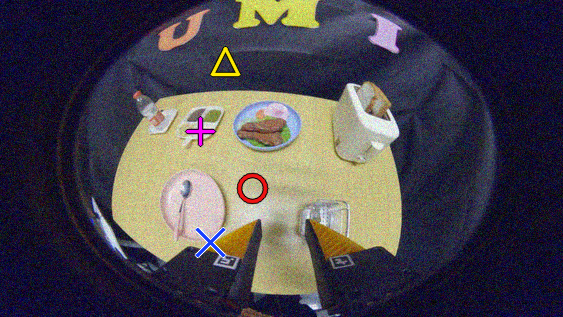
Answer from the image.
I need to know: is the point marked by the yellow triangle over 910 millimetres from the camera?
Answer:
nope
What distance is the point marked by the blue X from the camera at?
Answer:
Close to 252 millimetres.
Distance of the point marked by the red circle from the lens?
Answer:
Around 336 millimetres.
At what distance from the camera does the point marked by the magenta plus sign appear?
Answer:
That's 380 millimetres.
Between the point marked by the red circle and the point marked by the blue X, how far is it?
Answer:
203 millimetres
